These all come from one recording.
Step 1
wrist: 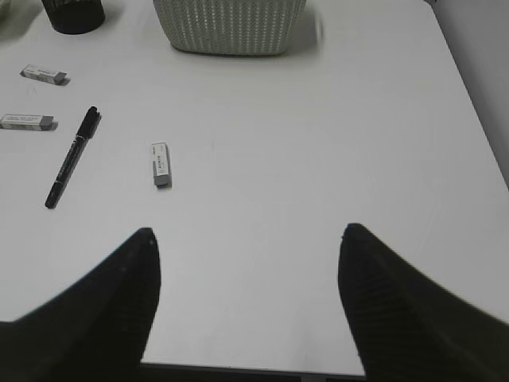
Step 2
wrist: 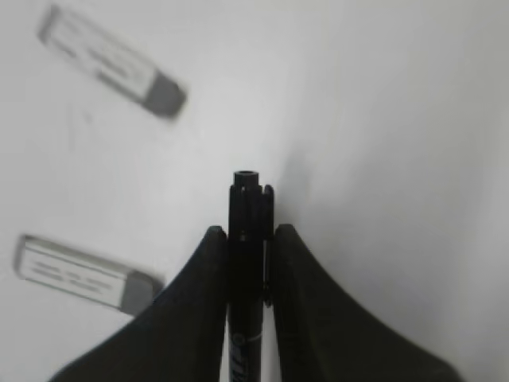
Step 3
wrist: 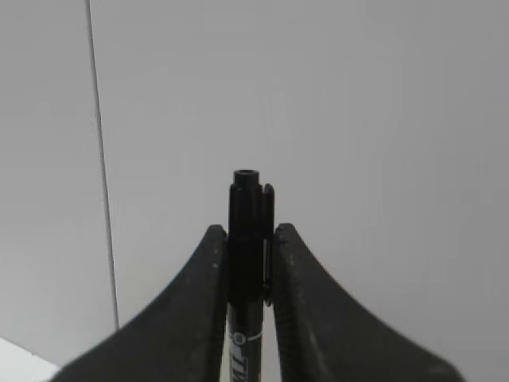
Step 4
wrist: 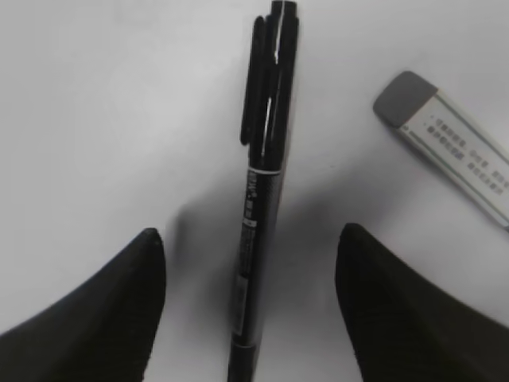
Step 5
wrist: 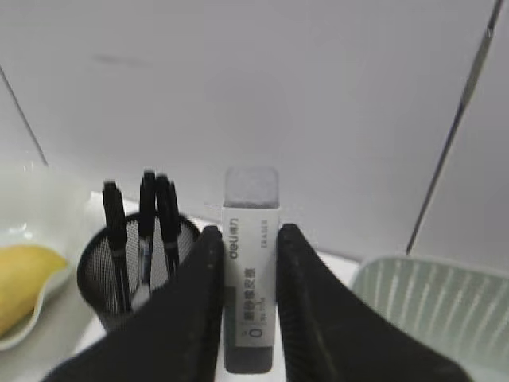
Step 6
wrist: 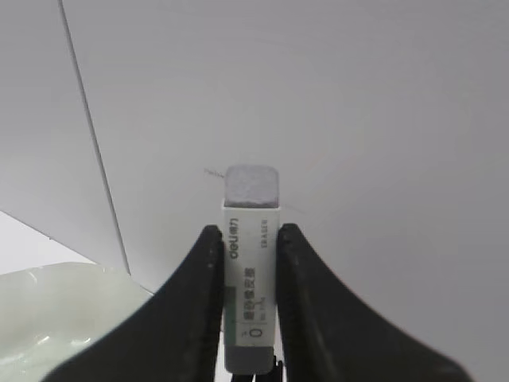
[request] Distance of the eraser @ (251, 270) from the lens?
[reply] 11.1 cm.
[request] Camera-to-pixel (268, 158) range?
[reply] 26.3 cm.
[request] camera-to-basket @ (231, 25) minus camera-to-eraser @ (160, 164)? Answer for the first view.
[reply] 8.4 cm.
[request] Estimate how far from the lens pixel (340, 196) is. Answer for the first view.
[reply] 40.4 cm.
